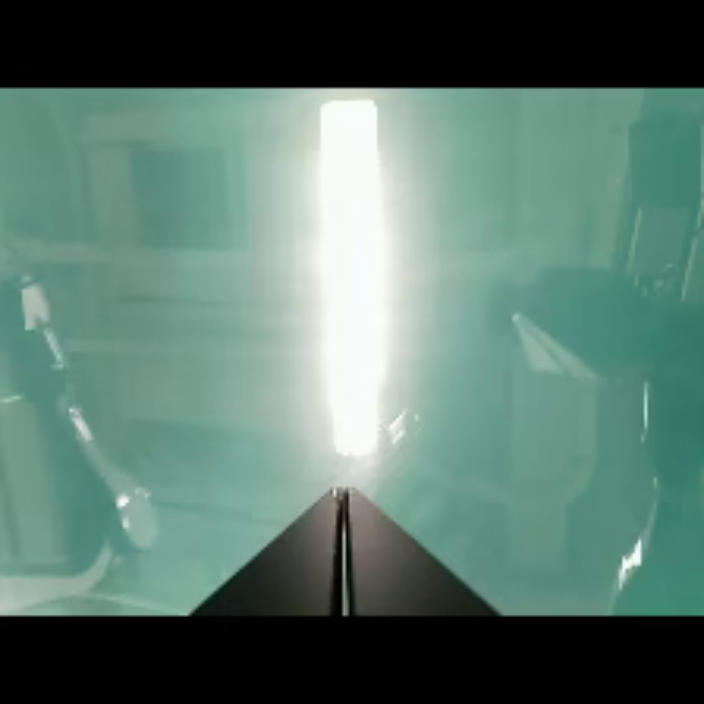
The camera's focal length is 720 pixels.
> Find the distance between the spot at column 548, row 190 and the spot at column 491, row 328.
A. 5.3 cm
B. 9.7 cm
A.
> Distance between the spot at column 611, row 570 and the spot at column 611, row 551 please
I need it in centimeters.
0.8 cm
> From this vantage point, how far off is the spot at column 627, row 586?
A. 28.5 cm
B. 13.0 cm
A.
